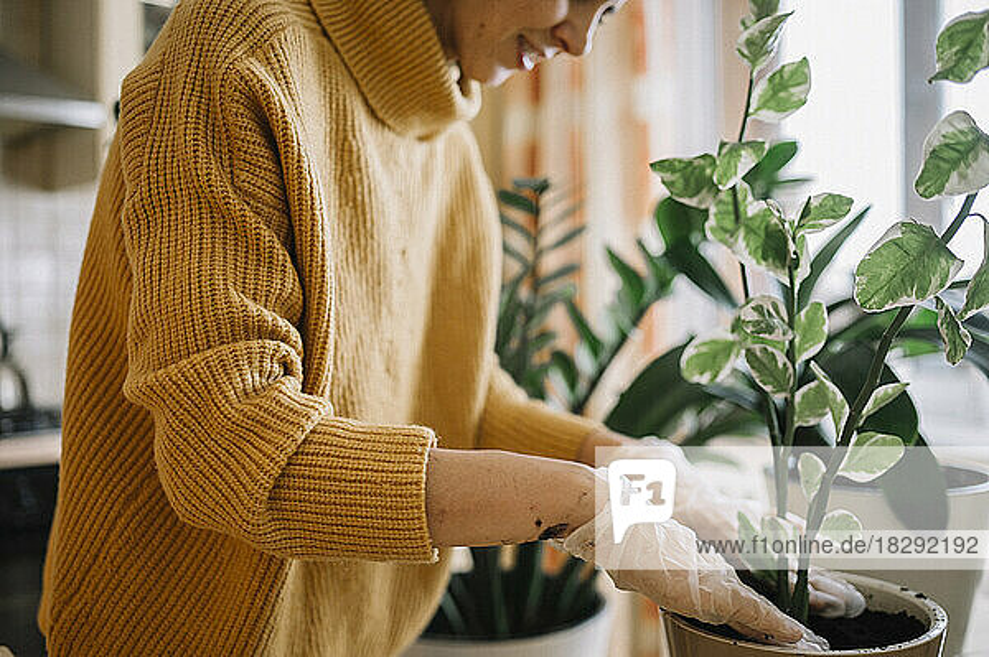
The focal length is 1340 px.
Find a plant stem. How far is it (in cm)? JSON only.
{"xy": [854, 424], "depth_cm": 101.2}
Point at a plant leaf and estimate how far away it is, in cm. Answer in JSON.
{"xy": [904, 267], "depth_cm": 90.5}
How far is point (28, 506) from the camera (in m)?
2.256
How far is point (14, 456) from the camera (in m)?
2.248
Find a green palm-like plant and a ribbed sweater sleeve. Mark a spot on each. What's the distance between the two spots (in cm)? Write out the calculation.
Green palm-like plant: pixel (567, 387), depth ≈ 188.8 cm
Ribbed sweater sleeve: pixel (244, 340), depth ≈ 100.6 cm
Difference in the image plane ≈ 29.9 cm
Depth difference = 188.8 - 100.6 = 88.2 cm
Total distance = √(difference in the image plane² + depth difference²) = √(29.9² + 88.2²) = 93.1 cm
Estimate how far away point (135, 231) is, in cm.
103.5
